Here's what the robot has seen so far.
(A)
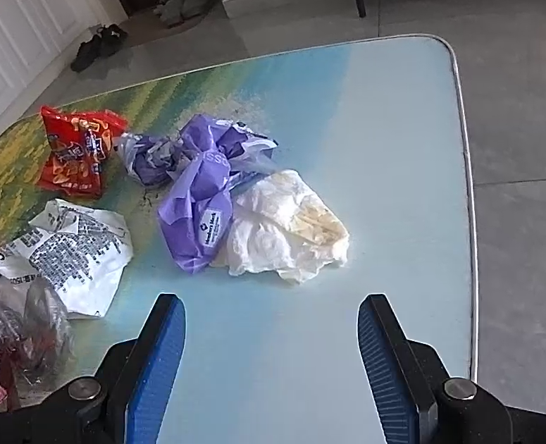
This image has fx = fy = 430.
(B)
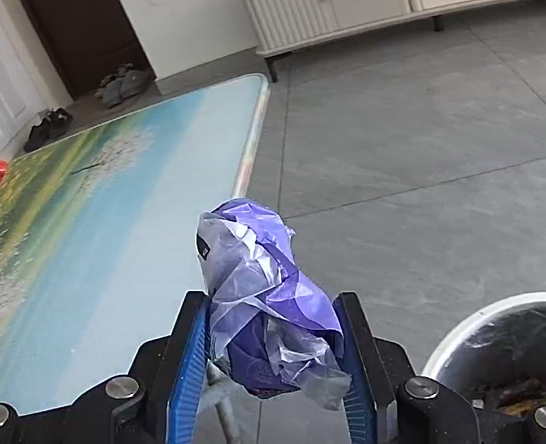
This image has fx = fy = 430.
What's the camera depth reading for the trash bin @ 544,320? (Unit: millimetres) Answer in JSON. {"answer_mm": 381}
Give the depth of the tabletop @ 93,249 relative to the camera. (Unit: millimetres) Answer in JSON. {"answer_mm": 362}
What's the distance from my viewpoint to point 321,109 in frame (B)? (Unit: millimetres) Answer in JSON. {"answer_mm": 1403}
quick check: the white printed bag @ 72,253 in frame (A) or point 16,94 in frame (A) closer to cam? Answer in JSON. {"answer": "white printed bag @ 72,253 in frame (A)"}
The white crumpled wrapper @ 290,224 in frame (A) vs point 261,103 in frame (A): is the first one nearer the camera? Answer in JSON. {"answer": true}
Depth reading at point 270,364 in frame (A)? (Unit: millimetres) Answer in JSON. {"answer_mm": 185}
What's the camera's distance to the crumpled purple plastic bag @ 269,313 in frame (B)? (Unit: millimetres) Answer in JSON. {"answer_mm": 108}
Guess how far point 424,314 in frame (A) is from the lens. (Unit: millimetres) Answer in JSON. {"answer_mm": 176}
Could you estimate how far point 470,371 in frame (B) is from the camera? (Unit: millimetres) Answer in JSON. {"answer_mm": 416}
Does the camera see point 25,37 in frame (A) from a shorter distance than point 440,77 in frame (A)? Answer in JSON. {"answer": false}
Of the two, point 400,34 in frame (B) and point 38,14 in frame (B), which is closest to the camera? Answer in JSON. {"answer": "point 400,34 in frame (B)"}
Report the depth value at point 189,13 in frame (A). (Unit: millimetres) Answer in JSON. {"answer_mm": 1974}
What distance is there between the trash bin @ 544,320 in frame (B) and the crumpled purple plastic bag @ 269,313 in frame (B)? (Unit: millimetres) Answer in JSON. {"answer_mm": 402}
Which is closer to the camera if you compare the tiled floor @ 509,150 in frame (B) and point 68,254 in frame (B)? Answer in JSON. {"answer": "point 68,254 in frame (B)"}
